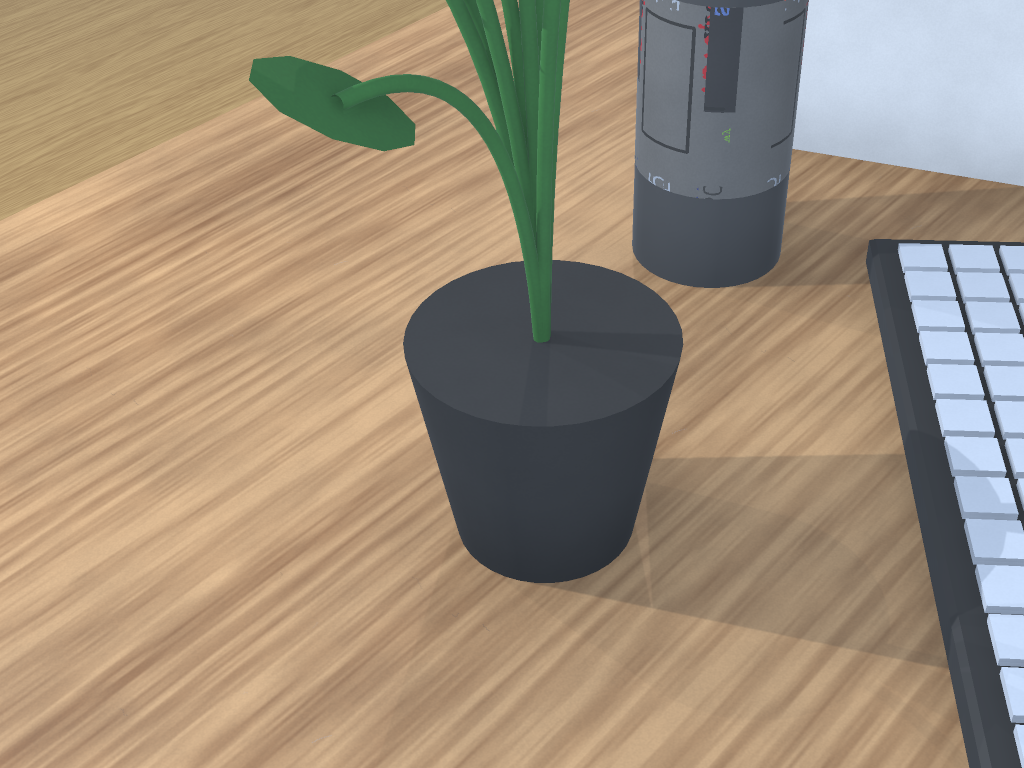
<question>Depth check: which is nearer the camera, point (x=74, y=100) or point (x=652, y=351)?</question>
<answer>It looks like point (x=652, y=351) is nearer.</answer>
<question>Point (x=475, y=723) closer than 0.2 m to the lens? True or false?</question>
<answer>False.</answer>
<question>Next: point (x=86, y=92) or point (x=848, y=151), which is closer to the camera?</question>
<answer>The nearer one is point (x=848, y=151).</answer>
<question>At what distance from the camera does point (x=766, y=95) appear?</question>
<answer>0.499 m from the camera.</answer>
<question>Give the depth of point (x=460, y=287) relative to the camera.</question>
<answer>It's about 0.423 m away.</answer>
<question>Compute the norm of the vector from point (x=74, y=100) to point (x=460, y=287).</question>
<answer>My estimate is 2.010 m.</answer>
